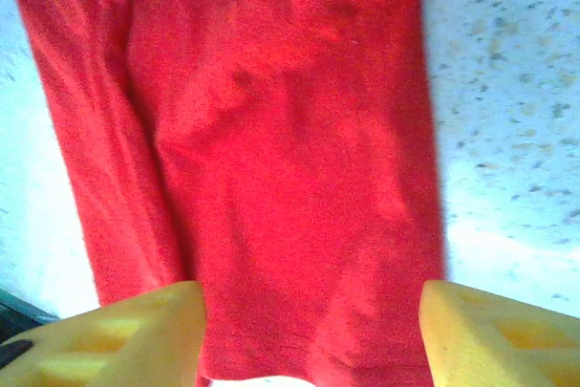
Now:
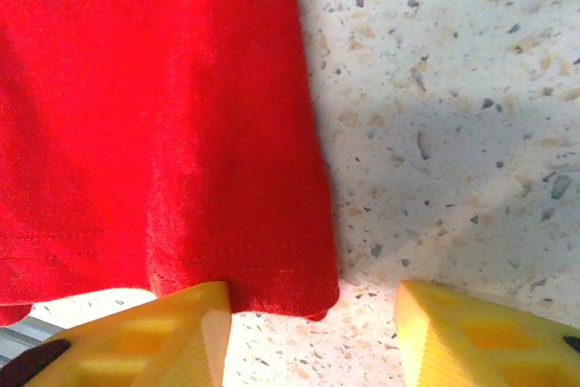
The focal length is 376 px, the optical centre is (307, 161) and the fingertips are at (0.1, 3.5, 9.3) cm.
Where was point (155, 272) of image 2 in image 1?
[325, 371]
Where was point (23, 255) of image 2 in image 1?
[229, 346]
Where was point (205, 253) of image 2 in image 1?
[373, 365]
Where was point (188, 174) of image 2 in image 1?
[361, 312]
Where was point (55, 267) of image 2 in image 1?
[248, 356]
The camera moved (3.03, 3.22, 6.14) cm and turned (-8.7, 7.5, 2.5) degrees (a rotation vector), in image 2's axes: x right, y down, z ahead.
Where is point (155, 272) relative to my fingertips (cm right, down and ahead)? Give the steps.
In image 1: (325, 371)
Lens distortion: small
With the camera's turn undone = (325, 371) rotated by (8.7, -7.5, -2.5) degrees = (283, 302)
Shift in x = 283 - 155 = 128 px
Pixels from centre = 283 - 307 = -24 px
Depth = (focal length * move right - pixels from centre * move ahead) / shift = (376 * 3.03 - (-24) * 6.14) / 128 = (1139.28 - (-147.36)) / 128 = 1286.64 / 128 = 10.1 cm
Right of the camera = (x - centre x) * depth / focal length = (155 - 307) * 10.1 / 376 = -4.1 cm
Down from the camera = (y - centre y) * depth / focal length = (272 - 161) * 10.1 / 376 = 3.0 cm
From the fingertips = (right, down, depth) - fingertips = (-4.1, 3.0, 10.1) - (0.1, 3.5, 9.3) = (-4.2, -0.5, 0.8) cm
Would the fingertips close on that exact spot? maybe
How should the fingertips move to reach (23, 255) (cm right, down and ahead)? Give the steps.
In image 1: (229, 346)
Lens distortion: small
With the camera's turn undone = (229, 346) rotated by (8.7, -7.5, -2.5) degrees = (189, 288)
Shift in x = 189 - 23 = 166 px
Pixels from centre = 189 - 307 = -118 px
Depth = (focal length * move right - pixels from centre * move ahead) / shift = (376 * 3.03 - (-118) * 6.14) / 166 = (1139.28 - (-724.52)) / 166 = 1863.8 / 166 = 11.2 cm
Right of the camera = (x - centre x) * depth / focal length = (23 - 307) * 11.2 / 376 = -8.5 cm
Down from the camera = (y - centre y) * depth / focal length = (255 - 161) * 11.2 / 376 = 2.8 cm
From the fingertips = (right, down, depth) - fingertips = (-8.5, 2.8, 11.2) - (0.1, 3.5, 9.3) = (-8.6, -0.7, 1.9) cm
Would the fingertips close on that exact spot? no
